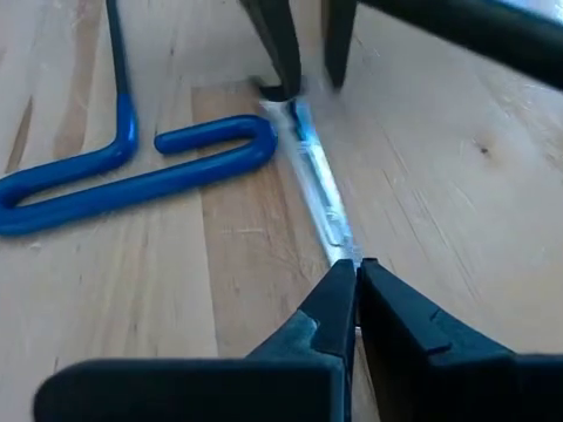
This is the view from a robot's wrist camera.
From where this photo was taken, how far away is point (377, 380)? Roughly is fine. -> 3 in.
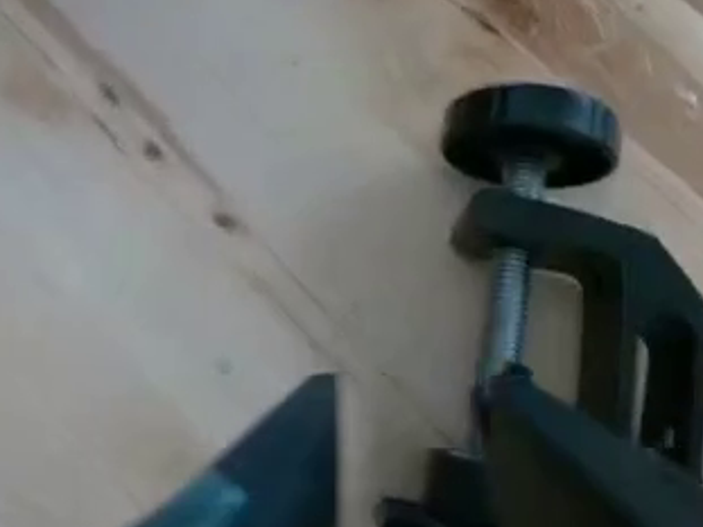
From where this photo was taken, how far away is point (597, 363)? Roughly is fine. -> 6 in.
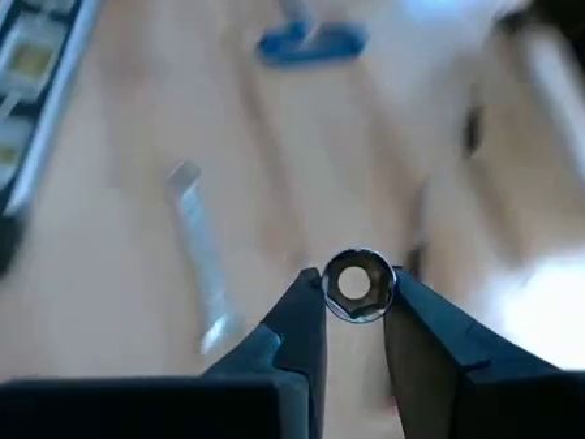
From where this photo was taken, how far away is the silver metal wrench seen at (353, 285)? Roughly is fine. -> 4 in.
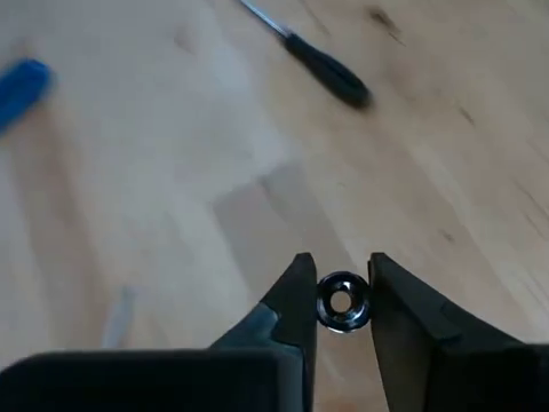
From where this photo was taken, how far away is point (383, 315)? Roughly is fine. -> 3 in.
